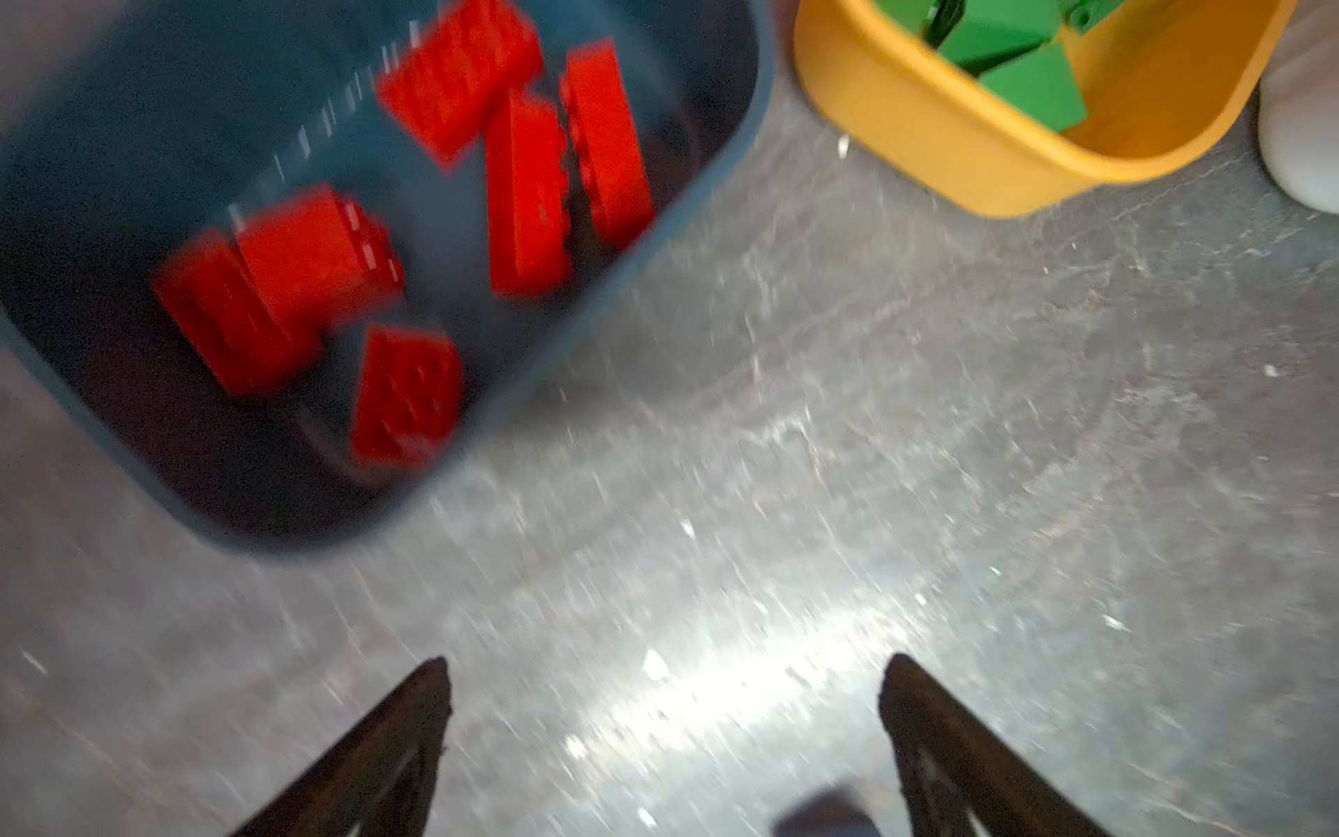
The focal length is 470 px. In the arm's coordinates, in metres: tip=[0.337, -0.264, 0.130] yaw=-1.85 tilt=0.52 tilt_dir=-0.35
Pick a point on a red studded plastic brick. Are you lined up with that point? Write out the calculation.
Red studded plastic brick: pixel (616, 181)
Going straight down, the gripper lands at: (649, 549)
Error right in the image ≈ -0.013 m
Error up in the image ≈ 0.139 m
Image right, in the arm's axes = (cos(yaw), sin(yaw)) = (cos(-1.85), sin(-1.85)) = (-0.276, -0.961)
Image up, in the arm's axes = (-sin(yaw), cos(yaw)) = (0.961, -0.276)
Move = error right * image right + error up * image up = -0.013 * (-0.276, -0.961) + 0.139 * (0.961, -0.276) = (0.137, -0.026) m
Goal = tip + move = (0.337, -0.264) + (0.137, -0.026) = (0.474, -0.290) m
Distance to move = sqrt(0.137^2 + (-0.026)^2) = 0.139 m
Lined up (within 0.02 m)? 0.139 >= 0.02, so no
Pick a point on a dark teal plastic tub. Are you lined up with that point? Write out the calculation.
Dark teal plastic tub: pixel (220, 109)
Going straight down, the gripper lands at: (649, 549)
Error right in the image ≈ -0.161 m
Error up in the image ≈ 0.164 m
Image right, in the arm's axes = (cos(yaw), sin(yaw)) = (cos(-1.85), sin(-1.85)) = (-0.276, -0.961)
Image up, in the arm's axes = (-sin(yaw), cos(yaw)) = (0.961, -0.276)
Move = error right * image right + error up * image up = -0.161 * (-0.276, -0.961) + 0.164 * (0.961, -0.276) = (0.202, 0.109) m
Goal = tip + move = (0.337, -0.264) + (0.202, 0.109) = (0.539, -0.155) m
Distance to move = sqrt(0.202^2 + 0.109^2) = 0.230 m
Lined up (within 0.02 m)? 0.230 >= 0.02, so no
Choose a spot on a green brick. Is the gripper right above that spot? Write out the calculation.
Green brick: pixel (983, 33)
Going straight down, the gripper lands at: (649, 549)
Error right in the image ≈ 0.139 m
Error up in the image ≈ 0.202 m
Image right, in the arm's axes = (cos(yaw), sin(yaw)) = (cos(-1.85), sin(-1.85)) = (-0.276, -0.961)
Image up, in the arm's axes = (-sin(yaw), cos(yaw)) = (0.961, -0.276)
Move = error right * image right + error up * image up = 0.139 * (-0.276, -0.961) + 0.202 * (0.961, -0.276) = (0.156, -0.189) m
Goal = tip + move = (0.337, -0.264) + (0.156, -0.189) = (0.493, -0.453) m
Distance to move = sqrt(0.156^2 + (-0.189)^2) = 0.245 m
Lined up (within 0.02 m)? 0.245 >= 0.02, so no
